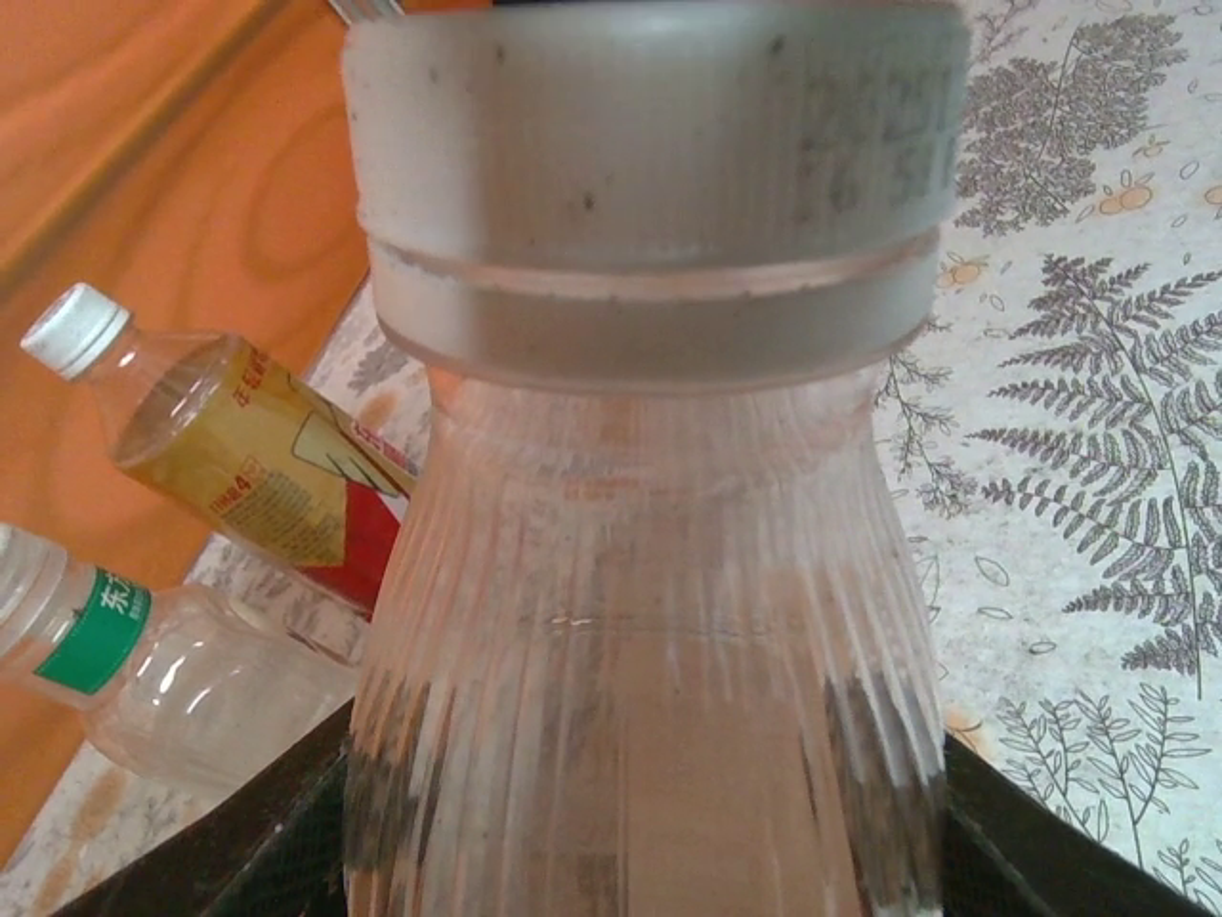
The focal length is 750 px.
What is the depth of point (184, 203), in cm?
56.7
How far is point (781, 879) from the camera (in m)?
0.059
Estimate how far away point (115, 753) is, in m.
0.234
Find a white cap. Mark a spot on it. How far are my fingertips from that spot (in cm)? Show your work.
Where the fingertips would meet: pixel (625, 713), depth ≈ 9.6 cm
White cap: pixel (83, 323), depth ≈ 24.2 cm
Ahead = object depth − fingertip depth = 24.2 − 9.6 = 14.6 cm
Right of the fingertips ≈ -17.5 cm
Down from the fingertips ≈ -7.6 cm
Total distance = √(ahead² + right² + down²) = √(14.6² + (-17.5)² + (-7.6)²) = 24.0 cm
